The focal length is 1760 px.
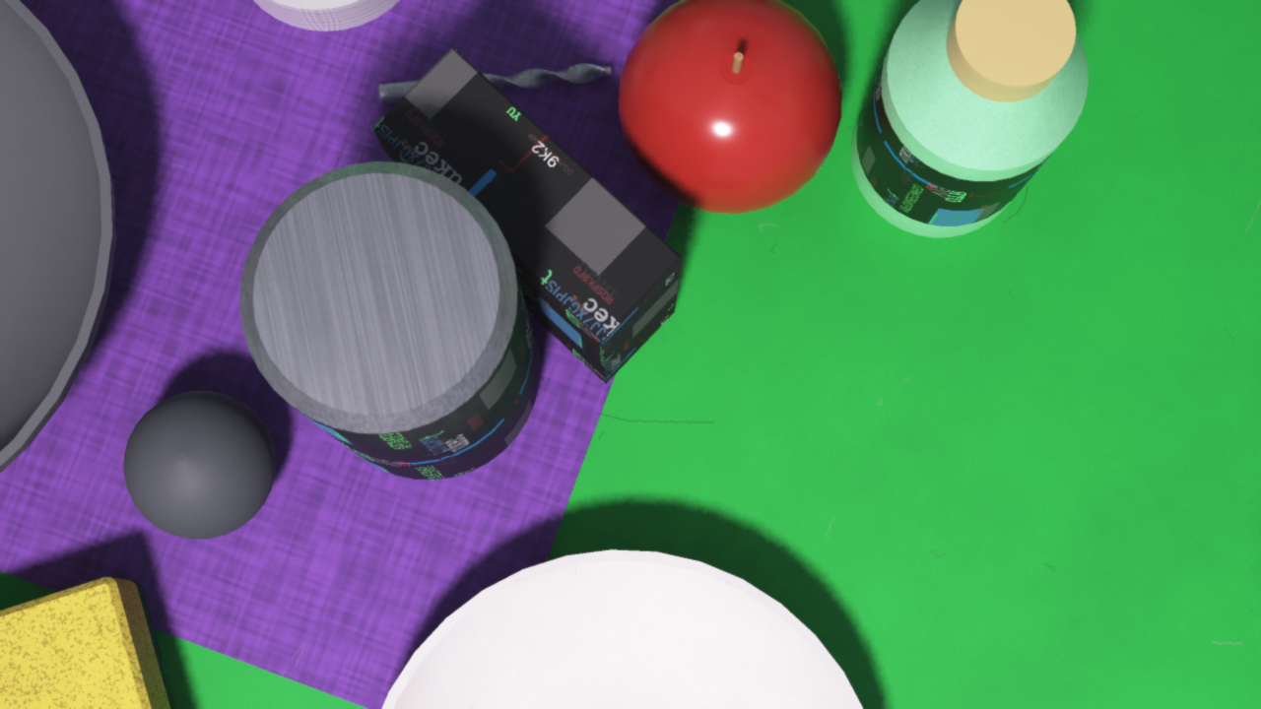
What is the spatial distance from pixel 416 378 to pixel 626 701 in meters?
0.149

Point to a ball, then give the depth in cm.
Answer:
(199, 465), 48.8 cm

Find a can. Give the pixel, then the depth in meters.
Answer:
(393, 319), 0.414 meters

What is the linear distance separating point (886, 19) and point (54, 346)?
10.74 inches

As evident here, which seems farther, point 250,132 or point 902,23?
point 250,132

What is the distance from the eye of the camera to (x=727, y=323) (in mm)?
540

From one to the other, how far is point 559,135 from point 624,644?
158 mm

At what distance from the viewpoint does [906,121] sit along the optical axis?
469mm

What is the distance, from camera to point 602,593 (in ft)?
1.662

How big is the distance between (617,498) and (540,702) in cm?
6.4

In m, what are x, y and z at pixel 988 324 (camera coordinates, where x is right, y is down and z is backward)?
(0.110, -0.009, -0.540)

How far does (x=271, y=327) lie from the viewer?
0.413 meters

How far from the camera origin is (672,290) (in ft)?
1.623

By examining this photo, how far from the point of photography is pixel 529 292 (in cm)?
49.7

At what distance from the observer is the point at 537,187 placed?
46.5cm

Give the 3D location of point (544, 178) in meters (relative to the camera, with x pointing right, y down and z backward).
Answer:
(-0.023, -0.046, -0.466)

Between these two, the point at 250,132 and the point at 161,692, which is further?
the point at 250,132

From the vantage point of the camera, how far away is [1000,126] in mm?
457

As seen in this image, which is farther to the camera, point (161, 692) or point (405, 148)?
point (161, 692)
